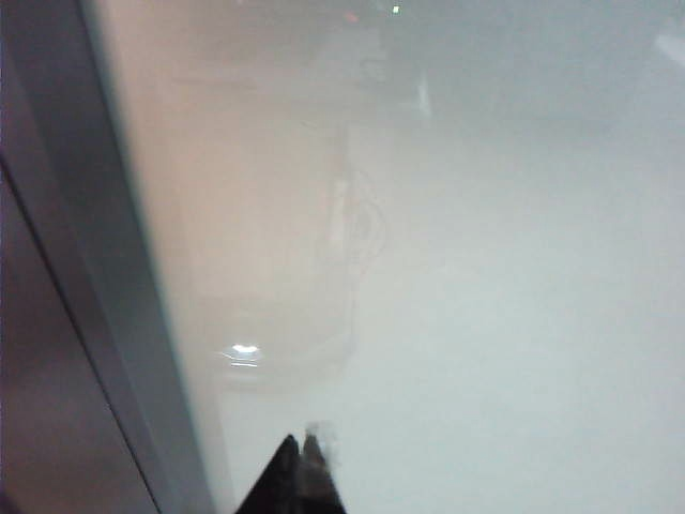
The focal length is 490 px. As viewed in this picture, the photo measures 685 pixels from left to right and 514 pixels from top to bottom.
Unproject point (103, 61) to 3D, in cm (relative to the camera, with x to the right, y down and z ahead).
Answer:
(-13.1, -10.4, 26.2)

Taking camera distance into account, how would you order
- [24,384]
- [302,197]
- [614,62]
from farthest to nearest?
[24,384]
[302,197]
[614,62]

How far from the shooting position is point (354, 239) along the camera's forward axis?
303mm

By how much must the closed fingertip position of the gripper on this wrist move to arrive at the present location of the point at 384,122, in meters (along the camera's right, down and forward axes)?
(0.028, -0.107, 0.159)

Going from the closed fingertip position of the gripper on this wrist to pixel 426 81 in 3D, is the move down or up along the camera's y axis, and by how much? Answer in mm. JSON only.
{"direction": "up", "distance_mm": 123}

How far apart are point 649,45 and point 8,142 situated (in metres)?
0.322

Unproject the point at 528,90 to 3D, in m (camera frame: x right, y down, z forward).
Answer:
(0.087, -0.080, 0.236)

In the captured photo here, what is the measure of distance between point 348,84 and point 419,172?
61mm

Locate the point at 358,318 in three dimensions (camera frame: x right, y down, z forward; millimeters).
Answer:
(7, 45, 344)

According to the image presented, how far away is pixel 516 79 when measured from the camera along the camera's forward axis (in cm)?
23.4

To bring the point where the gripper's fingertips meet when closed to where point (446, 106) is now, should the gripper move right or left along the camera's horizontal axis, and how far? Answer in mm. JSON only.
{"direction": "right", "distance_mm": 58}

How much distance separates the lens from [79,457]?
1.456ft

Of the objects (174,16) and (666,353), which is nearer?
(174,16)

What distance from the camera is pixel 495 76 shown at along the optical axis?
0.234 meters

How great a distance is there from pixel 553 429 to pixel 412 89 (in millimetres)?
292

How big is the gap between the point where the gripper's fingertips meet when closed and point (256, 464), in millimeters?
430

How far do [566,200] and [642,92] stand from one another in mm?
63

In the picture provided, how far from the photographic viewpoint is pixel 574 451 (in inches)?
15.68

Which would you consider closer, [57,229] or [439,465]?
[57,229]

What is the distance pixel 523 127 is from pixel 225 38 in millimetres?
156

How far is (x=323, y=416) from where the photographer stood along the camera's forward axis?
41.9 centimetres

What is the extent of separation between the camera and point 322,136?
26.5cm

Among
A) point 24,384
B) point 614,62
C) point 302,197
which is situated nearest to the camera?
point 614,62

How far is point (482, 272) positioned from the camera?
0.304 metres

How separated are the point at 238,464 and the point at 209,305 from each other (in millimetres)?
214

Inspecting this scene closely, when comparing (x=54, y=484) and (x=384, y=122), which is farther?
(x=54, y=484)

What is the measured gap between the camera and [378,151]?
26.6cm
